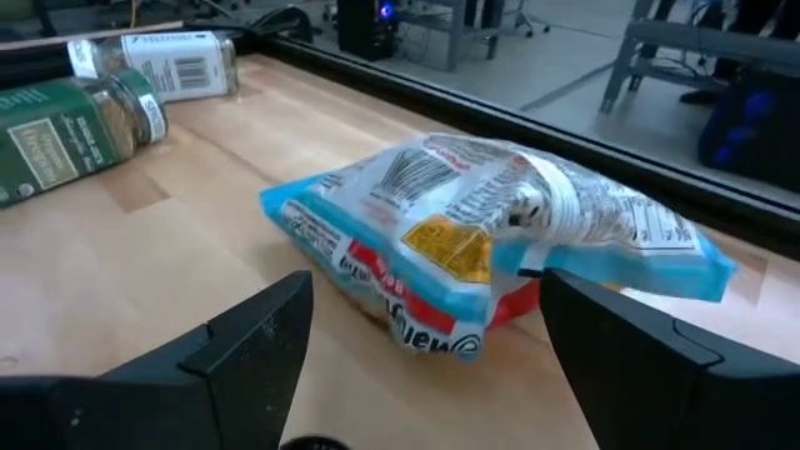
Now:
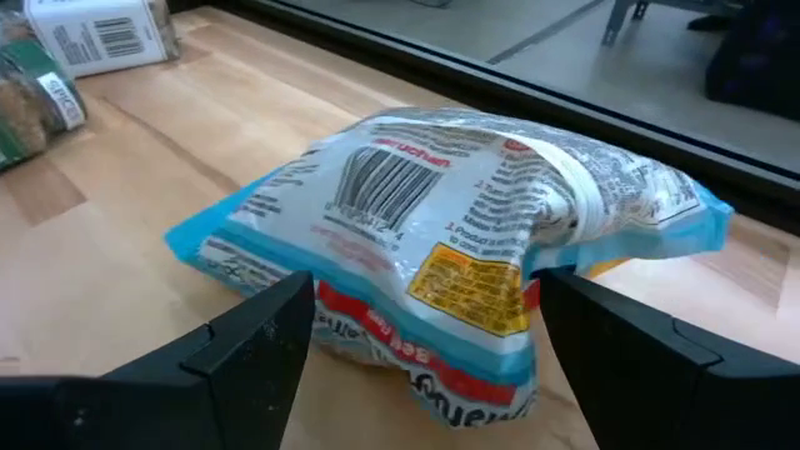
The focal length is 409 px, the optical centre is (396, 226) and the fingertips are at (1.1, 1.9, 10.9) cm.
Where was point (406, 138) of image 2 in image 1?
[446, 147]
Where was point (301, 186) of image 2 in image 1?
[361, 170]
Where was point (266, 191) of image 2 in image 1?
[336, 173]
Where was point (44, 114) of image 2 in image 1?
[137, 127]
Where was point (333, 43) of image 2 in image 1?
[373, 88]
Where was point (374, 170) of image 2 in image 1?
[413, 162]
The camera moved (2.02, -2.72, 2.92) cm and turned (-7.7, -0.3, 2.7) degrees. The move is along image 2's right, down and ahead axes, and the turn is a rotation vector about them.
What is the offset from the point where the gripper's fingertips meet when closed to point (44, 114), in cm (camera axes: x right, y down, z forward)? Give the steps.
Match in image 1: (137, 127)
Lens distortion: small
Without the rotation = (137, 127) rotated by (7.7, 0.3, -2.7) degrees = (124, 80)
Parallax in x = 124 − 44 = 80 px
Pixels from centre = 124 − 396 = -272 px
Depth = (focal length × move right − pixels from centre × move ahead) ÷ parallax = (409 × 2.02 − (-272) × 2.92) ÷ 80 = (826.18 − (-794.24)) ÷ 80 = 1620.42 ÷ 80 = 20.3 cm
Right of the camera ≈ -17.8 cm
Down from the camera ≈ -5.6 cm
Offset = (right, down, depth) − fingertips = (-17.8, -5.6, 20.3) − (1.1, 1.9, 10.9) = (-18.9, -7.5, 9.4) cm
If I closed now, would that point be between the fingertips? no
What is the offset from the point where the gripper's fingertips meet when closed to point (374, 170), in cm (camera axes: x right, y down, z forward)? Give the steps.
Match in image 1: (413, 162)
Lens distortion: small
Without the rotation = (413, 162) rotated by (7.7, 0.3, -2.7) degrees = (411, 103)
Parallax in y = 103 − 170 = -67 px
Pixels from centre = 103 − 226 = -123 px
Depth = (focal length × move down − pixels from centre × move ahead) ÷ parallax = (409 × (-2.72) − (-123) × 2.92) ÷ (-67) = (-1112.48 − (-359.16)) ÷ (-67) = -753.32 ÷ (-67) = 11.2 cm
Right of the camera = (x − centre x) × depth ÷ focal length = (374 − 396) × 11.2 ÷ 409 = -0.6 cm
Down from the camera = (y − centre y) × depth ÷ focal length = (170 − 226) × 11.2 ÷ 409 = -1.5 cm
Offset = (right, down, depth) − fingertips = (-0.6, -1.5, 11.2) − (1.1, 1.9, 10.9) = (-1.7, -3.4, 0.3) cm
If I closed now, would that point be between the fingertips? no
